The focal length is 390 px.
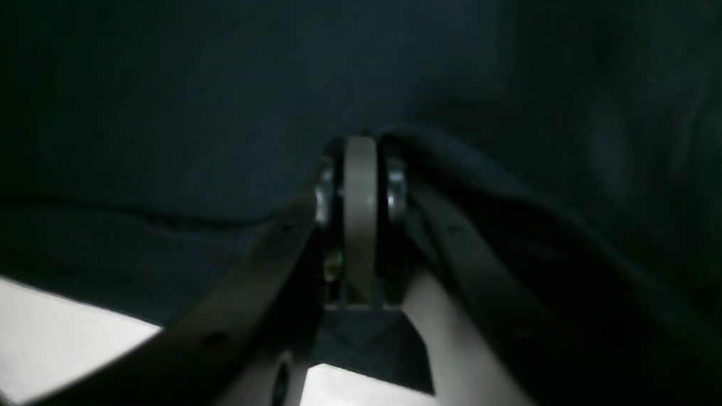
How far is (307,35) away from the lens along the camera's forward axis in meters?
0.228

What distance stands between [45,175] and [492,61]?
384 mm

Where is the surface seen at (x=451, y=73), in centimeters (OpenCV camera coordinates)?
(4.3, -6.1, 18.1)

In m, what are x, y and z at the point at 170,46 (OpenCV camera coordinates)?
(-0.136, -0.112, 0.280)

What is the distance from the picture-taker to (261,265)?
0.075 meters

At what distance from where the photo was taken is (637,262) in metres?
0.143

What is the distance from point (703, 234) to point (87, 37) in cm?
42.7

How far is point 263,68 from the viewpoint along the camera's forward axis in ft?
0.794

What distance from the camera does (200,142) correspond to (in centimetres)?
26.5

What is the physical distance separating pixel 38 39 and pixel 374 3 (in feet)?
1.127

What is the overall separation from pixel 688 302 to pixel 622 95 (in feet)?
0.266

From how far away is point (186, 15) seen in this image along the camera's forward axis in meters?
0.273

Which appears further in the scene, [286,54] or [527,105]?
[286,54]

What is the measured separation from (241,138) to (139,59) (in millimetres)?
122

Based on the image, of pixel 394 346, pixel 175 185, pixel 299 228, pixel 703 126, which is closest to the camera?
pixel 299 228

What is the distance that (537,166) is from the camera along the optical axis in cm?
15.8

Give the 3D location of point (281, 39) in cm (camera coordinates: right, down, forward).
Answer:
(-4.8, -9.9, 23.6)

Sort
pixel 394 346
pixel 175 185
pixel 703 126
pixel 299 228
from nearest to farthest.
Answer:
pixel 299 228
pixel 703 126
pixel 394 346
pixel 175 185

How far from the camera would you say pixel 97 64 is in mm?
319

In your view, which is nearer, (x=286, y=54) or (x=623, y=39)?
(x=623, y=39)

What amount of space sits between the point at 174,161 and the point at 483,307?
265mm

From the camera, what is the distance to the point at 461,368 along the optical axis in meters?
0.068

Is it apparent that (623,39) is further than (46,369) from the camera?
No
